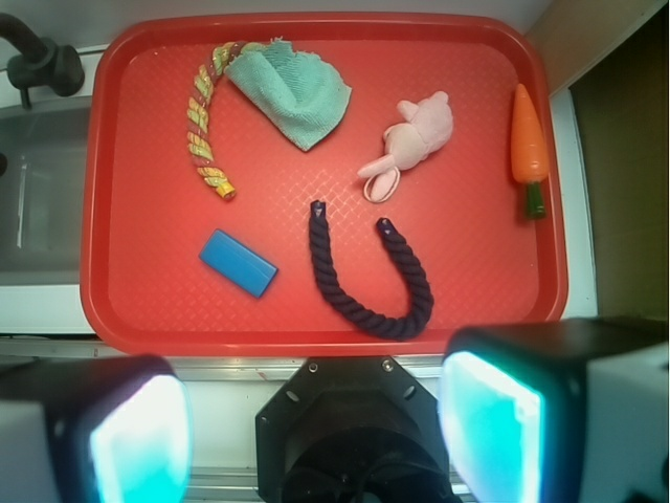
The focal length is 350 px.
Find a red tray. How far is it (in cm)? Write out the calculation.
Pixel: (114, 294)
Endpoints: (86, 185), (557, 185)
Span in the image = 557 - 86 = 471 px
True span ≈ 40.2 cm
Distance = focal length · true span / span in the image = 350 · 40.2 / 471 = 29.9 cm
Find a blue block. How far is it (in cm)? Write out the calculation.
Pixel: (239, 261)
Endpoints: (206, 242), (269, 284)
Span in the image = √((269 - 206)² + (284 - 242)²) = 76 px
True span ≈ 6.1 cm
Distance = focal length · true span / span in the image = 350 · 6.1 / 76 = 28.1 cm
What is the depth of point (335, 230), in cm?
29.2
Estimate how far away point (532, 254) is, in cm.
29.3
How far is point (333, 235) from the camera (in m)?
0.292
